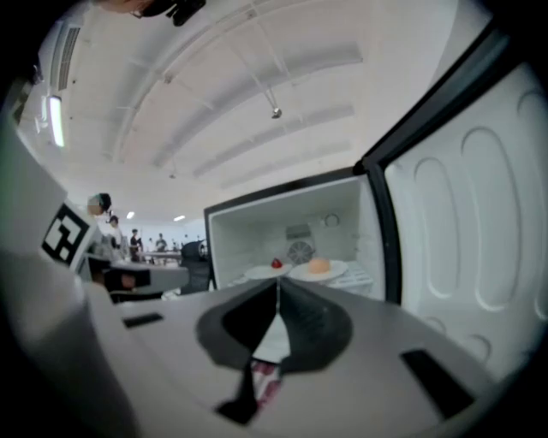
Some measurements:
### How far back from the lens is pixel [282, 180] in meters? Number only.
4.31

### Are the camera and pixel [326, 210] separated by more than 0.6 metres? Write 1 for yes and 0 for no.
0

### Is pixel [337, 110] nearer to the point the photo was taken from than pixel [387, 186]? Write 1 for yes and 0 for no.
0

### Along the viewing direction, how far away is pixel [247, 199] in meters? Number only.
0.28

